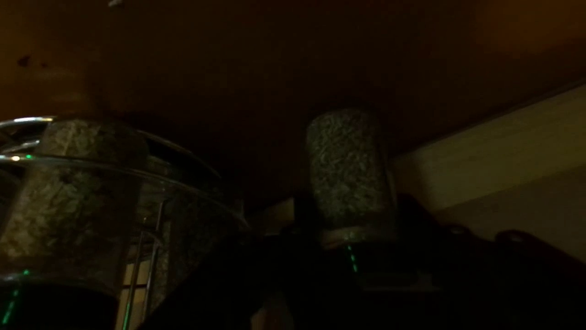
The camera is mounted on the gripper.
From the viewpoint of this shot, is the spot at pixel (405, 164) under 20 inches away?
Yes
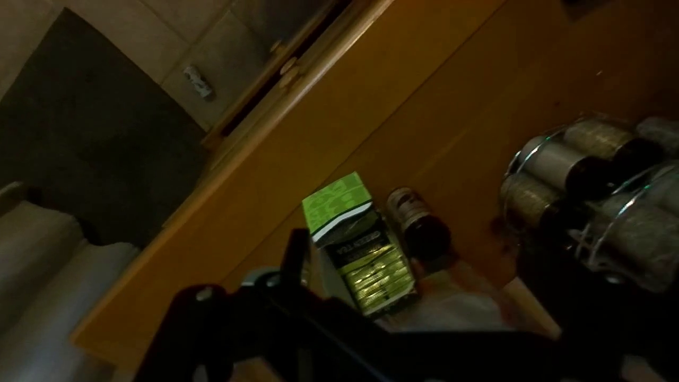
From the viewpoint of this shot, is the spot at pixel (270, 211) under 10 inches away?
No
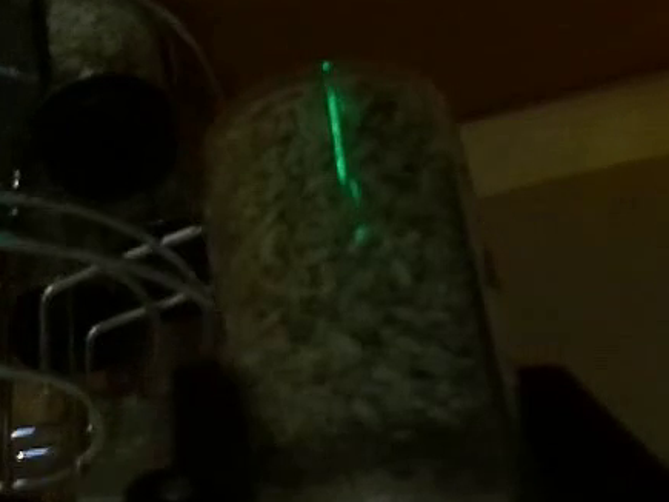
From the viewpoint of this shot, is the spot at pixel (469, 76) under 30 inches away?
Yes
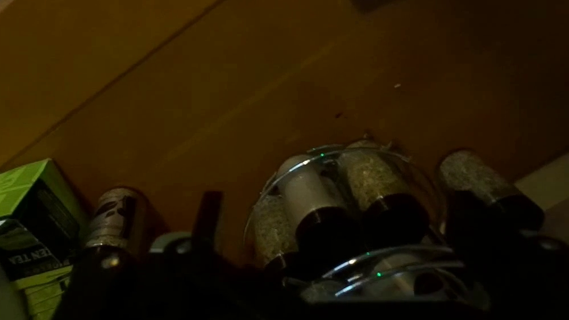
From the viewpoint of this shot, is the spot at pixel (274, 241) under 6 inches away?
No
